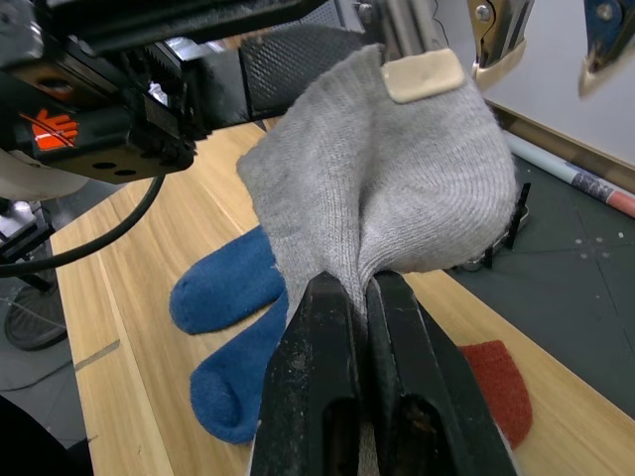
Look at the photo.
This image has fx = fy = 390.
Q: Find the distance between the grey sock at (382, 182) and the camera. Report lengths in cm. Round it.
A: 10
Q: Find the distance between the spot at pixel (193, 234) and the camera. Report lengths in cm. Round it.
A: 41
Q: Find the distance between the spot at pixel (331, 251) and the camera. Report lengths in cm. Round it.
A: 9
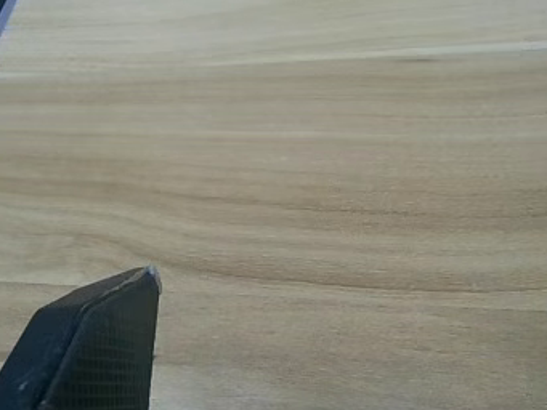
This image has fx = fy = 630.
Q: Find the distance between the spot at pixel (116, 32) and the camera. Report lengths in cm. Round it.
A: 29
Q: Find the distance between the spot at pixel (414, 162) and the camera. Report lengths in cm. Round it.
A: 20
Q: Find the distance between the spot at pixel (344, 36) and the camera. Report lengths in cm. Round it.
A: 25
